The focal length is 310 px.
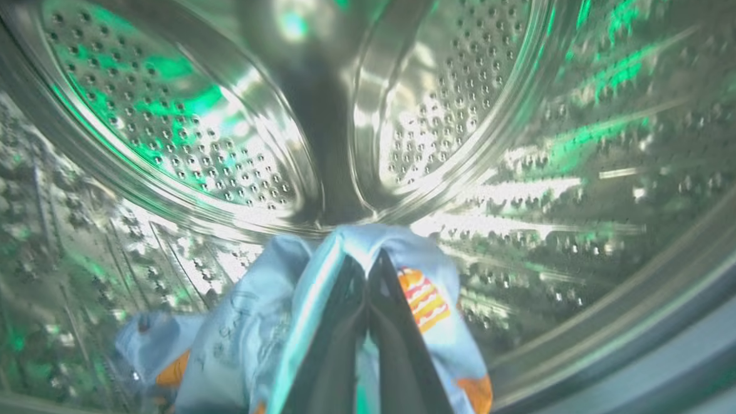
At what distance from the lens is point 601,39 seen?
0.222 m

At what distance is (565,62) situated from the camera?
24.9cm

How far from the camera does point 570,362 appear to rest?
0.132 metres

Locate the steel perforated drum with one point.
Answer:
[163, 108]

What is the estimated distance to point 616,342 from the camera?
12.0 centimetres

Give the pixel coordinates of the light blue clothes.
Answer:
(245, 346)

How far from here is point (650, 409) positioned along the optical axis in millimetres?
101

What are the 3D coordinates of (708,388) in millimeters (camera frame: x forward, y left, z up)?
(91, -112, -60)

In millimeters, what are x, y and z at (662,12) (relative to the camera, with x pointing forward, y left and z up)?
(185, -197, 130)

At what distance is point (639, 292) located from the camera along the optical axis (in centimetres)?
12.7

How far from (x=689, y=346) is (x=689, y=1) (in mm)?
211

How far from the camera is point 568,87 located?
250 millimetres

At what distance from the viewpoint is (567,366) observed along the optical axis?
0.431 ft
